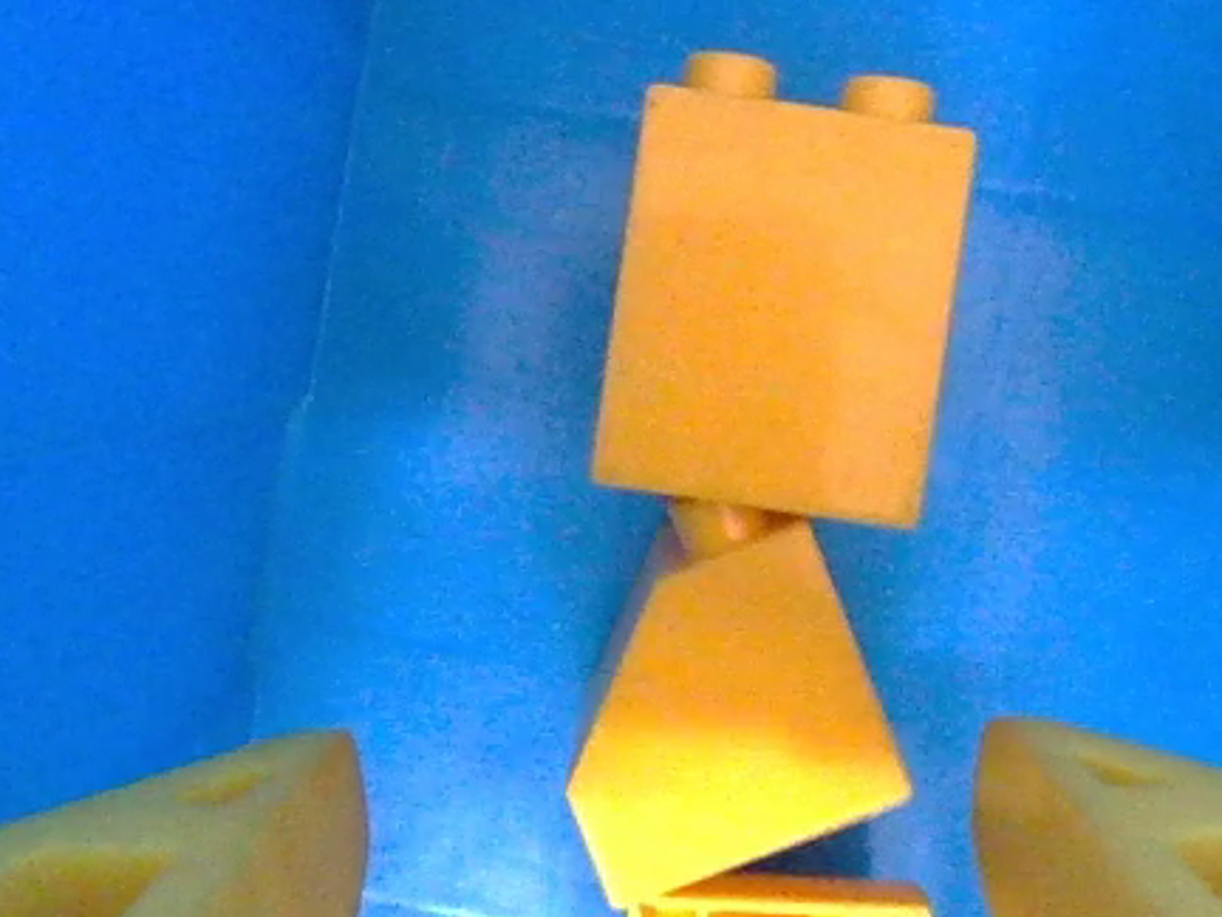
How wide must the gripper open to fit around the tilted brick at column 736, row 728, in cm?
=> 2.9
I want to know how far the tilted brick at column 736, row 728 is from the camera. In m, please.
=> 0.104
